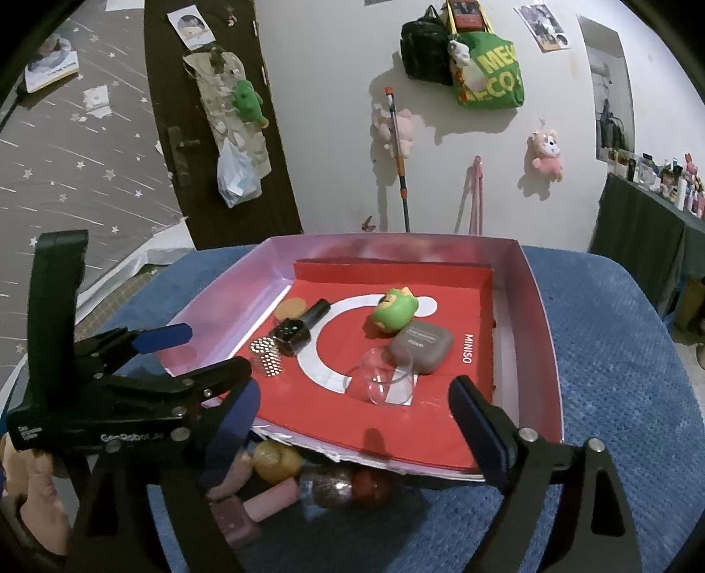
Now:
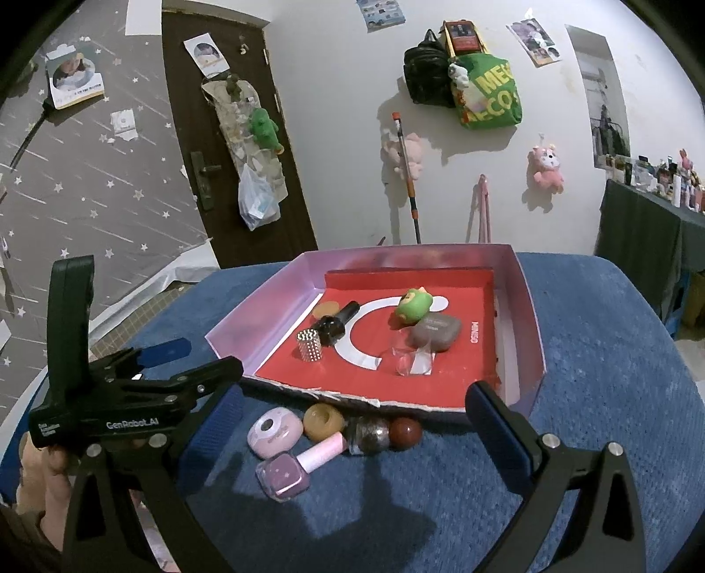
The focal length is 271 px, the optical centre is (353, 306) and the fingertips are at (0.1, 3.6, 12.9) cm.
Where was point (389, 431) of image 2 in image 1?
[352, 485]
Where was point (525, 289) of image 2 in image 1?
[537, 298]
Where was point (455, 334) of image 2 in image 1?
[444, 352]
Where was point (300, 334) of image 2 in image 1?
[254, 344]
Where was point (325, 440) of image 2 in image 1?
[276, 487]
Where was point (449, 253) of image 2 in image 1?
[440, 244]
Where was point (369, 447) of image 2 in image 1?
[327, 501]
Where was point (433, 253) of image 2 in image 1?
[421, 243]
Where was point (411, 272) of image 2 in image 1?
[394, 265]
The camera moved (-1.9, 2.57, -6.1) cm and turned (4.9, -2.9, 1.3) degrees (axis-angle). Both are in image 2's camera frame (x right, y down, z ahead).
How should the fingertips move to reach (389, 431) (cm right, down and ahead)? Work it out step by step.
In image 1: (352, 485)
Lens distortion: too large to triangulate
Estimated depth ~ 18.7 cm
Right of the camera ~ 2.8 cm
Down from the camera ~ 9.4 cm
From the fingertips = (right, down, depth) - fingertips = (2.8, 9.4, 18.7) - (0.1, 3.6, 12.9) = (2.7, 5.8, 5.8) cm
Between the fingers? no
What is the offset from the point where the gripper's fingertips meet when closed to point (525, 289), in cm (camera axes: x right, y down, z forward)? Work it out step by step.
In image 1: (537, 298)
Lens distortion: large, but it has little effect on this depth
Corrected for the turn = (537, 298) rotated by (-4.9, 2.9, -1.3) degrees = (558, 317)
Shift in x = 558 - 525 = 33 px
Pixels from centre = 558 - 353 = 205 px
Depth = (focal length * move right - pixels from centre * move ahead) / shift = (271 * (-1.9) - 205 * (-6.1)) / 33 = (-514.9 - (-1250.5)) / 33 = 735.6 / 33 = 22.3 cm
Right of the camera ~ 16.7 cm
Down from the camera ~ -1.6 cm
From the fingertips = (right, down, depth) - fingertips = (16.7, -1.6, 22.3) - (0.1, 3.6, 12.9) = (16.6, -5.2, 9.4) cm
Between the fingers? no
